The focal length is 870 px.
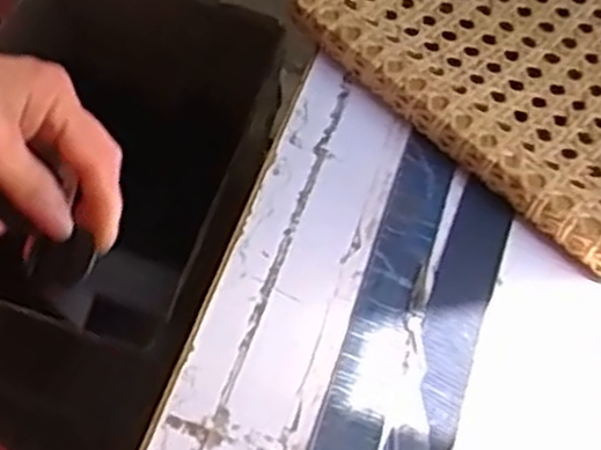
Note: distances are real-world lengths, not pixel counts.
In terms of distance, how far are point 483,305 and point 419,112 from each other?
5.78 inches

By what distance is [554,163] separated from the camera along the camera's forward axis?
2.116 ft

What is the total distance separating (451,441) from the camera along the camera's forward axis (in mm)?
552

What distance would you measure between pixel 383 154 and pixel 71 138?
0.305 meters

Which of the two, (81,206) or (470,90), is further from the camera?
(470,90)

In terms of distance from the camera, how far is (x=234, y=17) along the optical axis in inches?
45.59

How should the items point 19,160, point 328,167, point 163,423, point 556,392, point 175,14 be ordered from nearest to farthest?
point 19,160 → point 163,423 → point 556,392 → point 328,167 → point 175,14

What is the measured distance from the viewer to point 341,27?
670mm

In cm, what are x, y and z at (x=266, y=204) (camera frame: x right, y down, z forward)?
(-2.4, -1.5, 61.6)

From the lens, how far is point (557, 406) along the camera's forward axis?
22.76 inches

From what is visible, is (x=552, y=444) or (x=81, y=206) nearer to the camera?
(x=81, y=206)

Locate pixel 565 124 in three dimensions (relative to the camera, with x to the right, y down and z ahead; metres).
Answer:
(0.195, -0.077, 0.674)

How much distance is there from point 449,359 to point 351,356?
6.3cm

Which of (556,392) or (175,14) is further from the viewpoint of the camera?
(175,14)

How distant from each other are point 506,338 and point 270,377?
161mm

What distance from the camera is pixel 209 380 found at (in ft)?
1.784

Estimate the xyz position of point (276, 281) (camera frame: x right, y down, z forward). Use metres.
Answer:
(-0.017, 0.037, 0.586)

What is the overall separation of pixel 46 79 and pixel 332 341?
0.269 m

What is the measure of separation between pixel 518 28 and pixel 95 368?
47.8cm

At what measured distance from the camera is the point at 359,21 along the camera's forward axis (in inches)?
26.64

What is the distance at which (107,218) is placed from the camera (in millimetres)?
412

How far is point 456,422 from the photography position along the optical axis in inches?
22.01

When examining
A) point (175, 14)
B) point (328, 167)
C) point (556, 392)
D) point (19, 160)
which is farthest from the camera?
point (175, 14)
